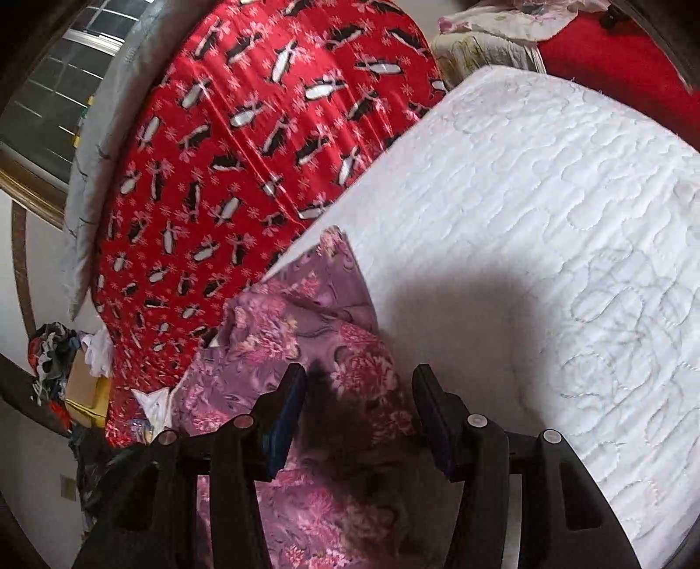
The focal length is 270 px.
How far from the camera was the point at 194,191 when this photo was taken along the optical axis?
29.5cm

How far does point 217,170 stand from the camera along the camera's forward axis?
0.938 feet

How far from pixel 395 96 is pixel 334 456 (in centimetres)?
36.4

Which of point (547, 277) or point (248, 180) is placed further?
point (248, 180)

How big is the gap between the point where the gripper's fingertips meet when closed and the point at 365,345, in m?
0.014

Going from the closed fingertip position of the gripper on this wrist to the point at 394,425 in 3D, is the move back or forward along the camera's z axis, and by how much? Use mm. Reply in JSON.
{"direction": "back", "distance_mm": 24}

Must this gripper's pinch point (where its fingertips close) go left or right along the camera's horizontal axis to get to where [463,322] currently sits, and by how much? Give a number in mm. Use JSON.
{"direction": "right", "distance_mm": 52}

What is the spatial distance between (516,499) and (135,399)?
38.39 inches

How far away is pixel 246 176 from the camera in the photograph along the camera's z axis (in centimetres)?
30.2

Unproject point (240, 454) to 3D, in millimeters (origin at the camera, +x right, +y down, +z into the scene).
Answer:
(-31, 42, 60)

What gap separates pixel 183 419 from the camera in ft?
1.050

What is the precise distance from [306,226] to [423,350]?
29.6 centimetres

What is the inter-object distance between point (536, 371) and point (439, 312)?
0.059m

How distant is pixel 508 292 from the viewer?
0.111 meters

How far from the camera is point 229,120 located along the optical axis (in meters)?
0.245

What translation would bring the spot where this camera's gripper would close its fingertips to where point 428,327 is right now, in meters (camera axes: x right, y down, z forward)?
(0.037, -0.022, 0.008)

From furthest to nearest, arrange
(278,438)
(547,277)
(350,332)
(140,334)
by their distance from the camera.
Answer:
(140,334)
(350,332)
(547,277)
(278,438)

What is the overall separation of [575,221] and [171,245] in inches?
18.20

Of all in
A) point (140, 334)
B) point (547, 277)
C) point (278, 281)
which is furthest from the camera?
point (140, 334)

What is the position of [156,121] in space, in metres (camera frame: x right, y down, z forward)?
(-0.249, -0.223, 0.212)

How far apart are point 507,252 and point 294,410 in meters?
0.122

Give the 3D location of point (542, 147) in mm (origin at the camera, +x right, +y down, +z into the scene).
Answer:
(117, -94, 117)

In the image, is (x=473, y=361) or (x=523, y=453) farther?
(x=473, y=361)

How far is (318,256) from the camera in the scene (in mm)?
220

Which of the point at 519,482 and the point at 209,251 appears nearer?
the point at 519,482

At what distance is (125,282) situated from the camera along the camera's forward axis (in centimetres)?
35.3

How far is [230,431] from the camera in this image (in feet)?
0.225
